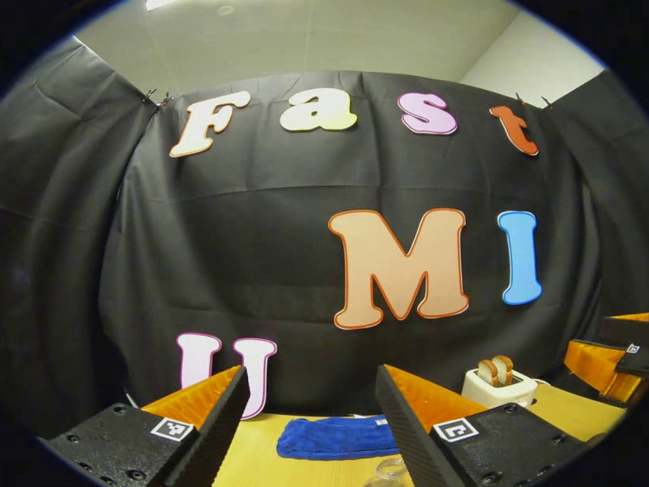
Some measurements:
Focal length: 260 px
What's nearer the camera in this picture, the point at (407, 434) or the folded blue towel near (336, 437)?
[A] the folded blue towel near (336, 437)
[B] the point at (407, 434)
[B] the point at (407, 434)

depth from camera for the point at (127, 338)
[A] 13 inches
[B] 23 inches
[B] 23 inches

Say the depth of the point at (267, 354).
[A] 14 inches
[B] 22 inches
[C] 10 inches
[B] 22 inches

